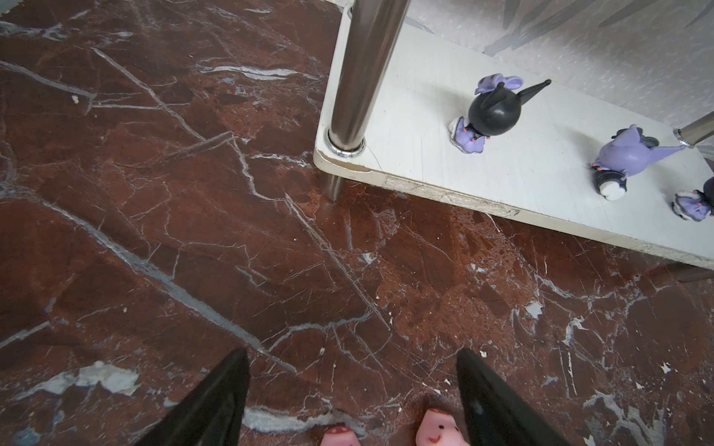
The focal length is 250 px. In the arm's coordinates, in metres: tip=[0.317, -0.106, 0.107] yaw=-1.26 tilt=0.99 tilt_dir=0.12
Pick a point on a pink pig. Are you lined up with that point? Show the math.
Pink pig: at (437, 432)
Spot straight below the gripper: (316, 364)
Error right in the picture ≈ 0.076 m
Error up in the picture ≈ -0.037 m
Picture right, in the arm's axes = (cos(yaw), sin(yaw)) = (cos(-1.26), sin(-1.26)) = (0.306, -0.952)
Picture up, in the arm's axes = (-sin(yaw), cos(yaw)) = (0.952, 0.306)
Move = error right × picture right + error up × picture up = 0.076 × (0.306, -0.952) + (-0.037) × (0.952, 0.306) = (-0.012, -0.084) m
New position = tip + move = (0.317, -0.106) + (-0.012, -0.084) = (0.305, -0.190) m
Distance to move = √((-0.012)² + (-0.084)²) = 0.085 m
Lined up (within 0.02 m)? 0.085 ≥ 0.02, so no
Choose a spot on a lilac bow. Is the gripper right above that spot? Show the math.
Lilac bow: at (489, 82)
Spot straight below the gripper: (316, 364)
Error right in the picture ≈ 0.094 m
Error up in the picture ≈ 0.164 m
Picture right, in the arm's axes = (cos(yaw), sin(yaw)) = (cos(-1.26), sin(-1.26)) = (0.306, -0.952)
Picture up, in the arm's axes = (-sin(yaw), cos(yaw)) = (0.952, 0.306)
Move = error right × picture right + error up × picture up = 0.094 × (0.306, -0.952) + 0.164 × (0.952, 0.306) = (0.185, -0.039) m
New position = tip + move = (0.317, -0.106) + (0.185, -0.039) = (0.502, -0.145) m
Distance to move = √(0.185² + (-0.039)²) = 0.189 m
Lined up (within 0.02 m)? 0.189 ≥ 0.02, so no
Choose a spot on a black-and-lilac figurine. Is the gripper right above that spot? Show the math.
Black-and-lilac figurine: at (494, 110)
Spot straight below the gripper: (316, 364)
Error right in the picture ≈ 0.100 m
Error up in the picture ≈ 0.148 m
Picture right, in the arm's axes = (cos(yaw), sin(yaw)) = (cos(-1.26), sin(-1.26)) = (0.306, -0.952)
Picture up, in the arm's axes = (-sin(yaw), cos(yaw)) = (0.952, 0.306)
Move = error right × picture right + error up × picture up = 0.100 × (0.306, -0.952) + 0.148 × (0.952, 0.306) = (0.171, -0.050) m
New position = tip + move = (0.317, -0.106) + (0.171, -0.050) = (0.488, -0.156) m
Distance to move = √(0.171² + (-0.050)²) = 0.178 m
Lined up (within 0.02 m)? 0.178 ≥ 0.02, so no
